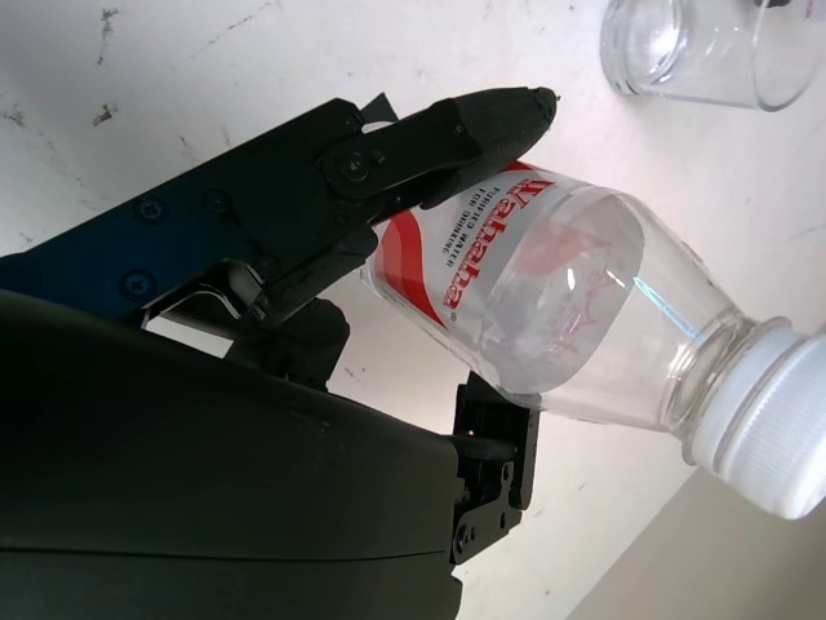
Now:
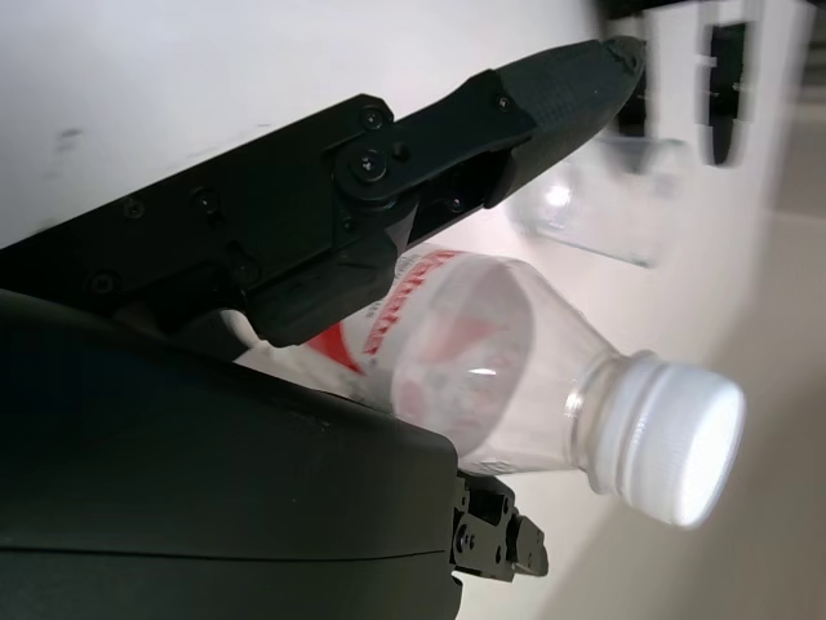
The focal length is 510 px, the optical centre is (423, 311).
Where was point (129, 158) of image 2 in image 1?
[165, 36]
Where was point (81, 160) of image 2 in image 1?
[121, 43]
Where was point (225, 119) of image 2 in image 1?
out of view
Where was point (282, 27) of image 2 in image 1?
out of view
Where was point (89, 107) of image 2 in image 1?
out of view
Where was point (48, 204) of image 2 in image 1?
[100, 92]
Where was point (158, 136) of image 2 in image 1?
[189, 9]
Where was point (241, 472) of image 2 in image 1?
on the gripper
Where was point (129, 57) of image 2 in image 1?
out of view
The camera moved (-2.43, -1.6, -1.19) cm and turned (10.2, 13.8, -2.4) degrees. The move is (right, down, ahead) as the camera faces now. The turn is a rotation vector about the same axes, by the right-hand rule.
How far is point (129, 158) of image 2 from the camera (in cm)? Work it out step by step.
Match in image 1: (165, 36)
Lens distortion: small
Without the rotation = (165, 36) rotated by (-10.2, -13.8, 2.4) degrees = (30, 97)
Parallax in x = 30 - 129 = -99 px
Pixels from centre = 30 - 423 = -393 px
Depth = (focal length * move right - pixels from centre * move ahead) / parallax = (510 * (-2.43) - (-393) * (-1.19)) / (-99) = (-1239.3 - 467.67) / (-99) = -1706.97 / (-99) = 17.2 cm
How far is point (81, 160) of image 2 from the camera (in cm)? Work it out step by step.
Match in image 1: (121, 43)
Lens distortion: small
Without the rotation = (121, 43) rotated by (-10.2, -13.8, 2.4) degrees = (-27, 97)
Parallax in x = -27 - 81 = -108 px
Pixels from centre = -27 - 423 = -450 px
Depth = (focal length * move right - pixels from centre * move ahead) / parallax = (510 * (-2.43) - (-450) * (-1.19)) / (-108) = (-1239.3 - 535.5) / (-108) = -1774.8 / (-108) = 16.4 cm
